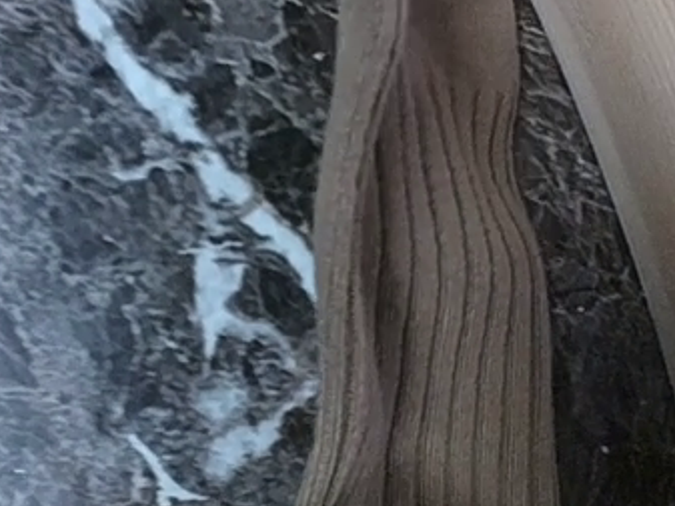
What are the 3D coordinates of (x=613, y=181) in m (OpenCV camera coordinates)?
(0.060, -0.015, 0.140)

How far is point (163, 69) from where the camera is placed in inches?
4.91

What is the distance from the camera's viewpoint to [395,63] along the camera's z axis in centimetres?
12.2

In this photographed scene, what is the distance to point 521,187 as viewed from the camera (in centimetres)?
13.8

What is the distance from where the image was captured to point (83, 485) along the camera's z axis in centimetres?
11.6

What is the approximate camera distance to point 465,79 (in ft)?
0.44

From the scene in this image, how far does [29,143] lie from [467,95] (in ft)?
0.28

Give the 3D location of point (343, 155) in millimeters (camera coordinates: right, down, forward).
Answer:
(1, -17, 116)

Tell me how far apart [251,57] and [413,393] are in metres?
0.07

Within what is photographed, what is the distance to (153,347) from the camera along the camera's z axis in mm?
121

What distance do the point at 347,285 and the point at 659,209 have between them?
2.61 inches

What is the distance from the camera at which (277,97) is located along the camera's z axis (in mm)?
129

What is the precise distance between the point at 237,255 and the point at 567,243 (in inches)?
2.70

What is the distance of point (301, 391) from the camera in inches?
4.95

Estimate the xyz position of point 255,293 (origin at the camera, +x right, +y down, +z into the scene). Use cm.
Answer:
(-1.5, 0.7, 12.5)

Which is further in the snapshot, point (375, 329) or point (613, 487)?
point (613, 487)

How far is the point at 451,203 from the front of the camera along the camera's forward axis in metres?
0.13

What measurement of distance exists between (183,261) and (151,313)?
11mm

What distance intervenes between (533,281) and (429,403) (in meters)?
0.03

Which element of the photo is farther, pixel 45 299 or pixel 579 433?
pixel 579 433

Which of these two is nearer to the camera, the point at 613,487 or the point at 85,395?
the point at 85,395
